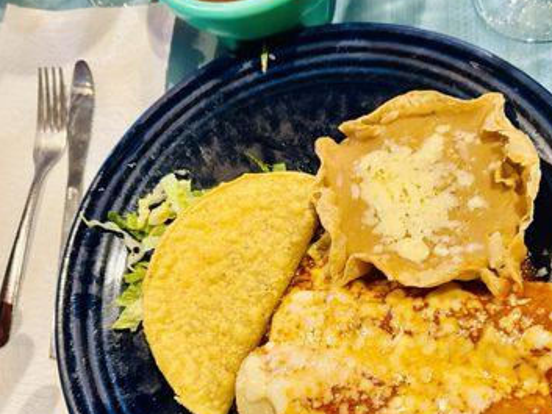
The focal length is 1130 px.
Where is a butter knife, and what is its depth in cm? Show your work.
Location: (75, 153)
Endpoints: (53, 356), (85, 63)
Size in the image = sqrt((85 - 53)^2 + (356 - 63)^2) = 295 px
Physical size ≈ 17.3 cm
Distance from the camera = focal length * physical size / size in the image = 1130 * 17.3 / 295 = 66.3 cm
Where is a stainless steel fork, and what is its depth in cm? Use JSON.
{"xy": [41, 164], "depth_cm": 65.7}
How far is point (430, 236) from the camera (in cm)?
56.7
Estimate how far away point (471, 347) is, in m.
0.556
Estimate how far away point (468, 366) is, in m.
0.553
